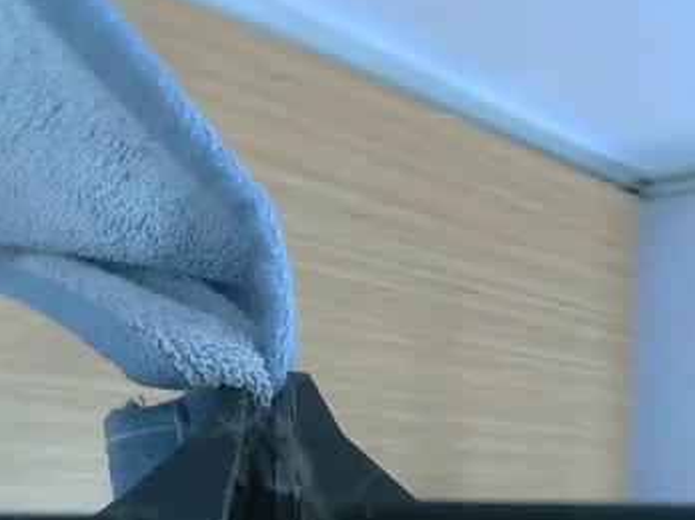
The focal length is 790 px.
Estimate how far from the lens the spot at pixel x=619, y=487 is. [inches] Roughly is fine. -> Approximately 36 in.
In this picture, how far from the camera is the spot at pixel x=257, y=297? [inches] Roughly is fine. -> 6 in, roughly.
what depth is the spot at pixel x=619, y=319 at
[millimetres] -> 936 mm, roughly.
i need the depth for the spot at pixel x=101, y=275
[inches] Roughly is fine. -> Roughly 6 in from the viewpoint.
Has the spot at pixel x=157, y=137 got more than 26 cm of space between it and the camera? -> no
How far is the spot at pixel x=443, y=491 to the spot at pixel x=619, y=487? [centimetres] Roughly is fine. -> Around 30 cm, point to point.
